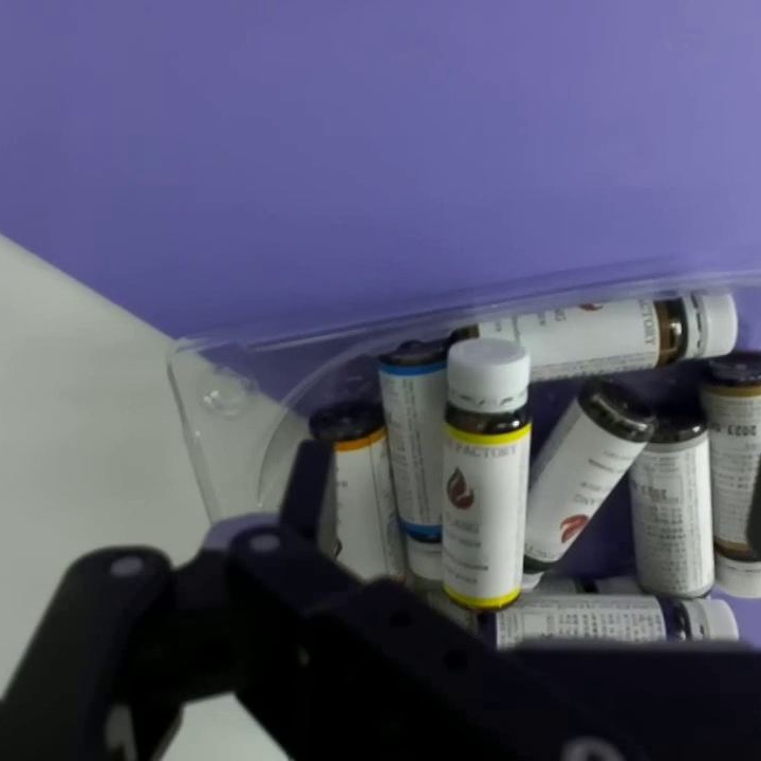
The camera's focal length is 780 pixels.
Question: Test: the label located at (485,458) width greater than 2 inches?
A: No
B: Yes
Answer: A

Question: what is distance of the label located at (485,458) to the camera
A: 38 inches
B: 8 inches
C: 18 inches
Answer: B

